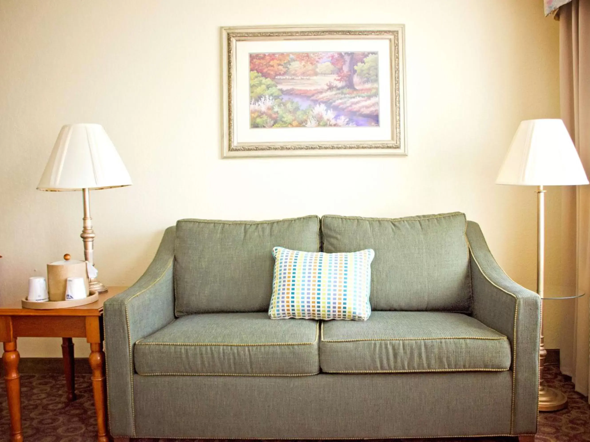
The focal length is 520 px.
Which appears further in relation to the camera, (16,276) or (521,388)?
(16,276)

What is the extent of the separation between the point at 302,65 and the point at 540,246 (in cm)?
164

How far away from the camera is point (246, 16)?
3.01 metres

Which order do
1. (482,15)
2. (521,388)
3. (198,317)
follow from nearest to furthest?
(521,388)
(198,317)
(482,15)

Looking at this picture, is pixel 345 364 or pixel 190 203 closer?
pixel 345 364

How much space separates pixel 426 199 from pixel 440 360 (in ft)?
3.92

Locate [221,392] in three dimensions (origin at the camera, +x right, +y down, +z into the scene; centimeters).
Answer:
(-30, 70, 211)

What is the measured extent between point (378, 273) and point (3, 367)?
205cm

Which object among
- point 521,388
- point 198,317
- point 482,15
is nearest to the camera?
point 521,388

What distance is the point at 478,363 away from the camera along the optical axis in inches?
81.0

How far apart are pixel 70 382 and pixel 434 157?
2.35 meters

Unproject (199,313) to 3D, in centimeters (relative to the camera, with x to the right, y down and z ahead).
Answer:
(-48, 47, 261)

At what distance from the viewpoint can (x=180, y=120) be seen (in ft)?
9.96

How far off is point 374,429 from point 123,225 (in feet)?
6.09

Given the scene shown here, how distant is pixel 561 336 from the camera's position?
2.94 meters

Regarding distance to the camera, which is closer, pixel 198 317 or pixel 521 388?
pixel 521 388

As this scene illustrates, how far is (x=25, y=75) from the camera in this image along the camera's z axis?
10.0 feet

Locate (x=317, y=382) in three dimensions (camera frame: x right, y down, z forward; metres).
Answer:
(0.09, 0.66, 2.10)

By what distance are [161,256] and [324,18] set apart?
1647mm

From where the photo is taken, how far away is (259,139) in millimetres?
3026

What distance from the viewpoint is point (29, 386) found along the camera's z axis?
2925mm

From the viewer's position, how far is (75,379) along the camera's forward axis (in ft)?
9.91

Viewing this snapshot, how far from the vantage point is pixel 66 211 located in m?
3.09
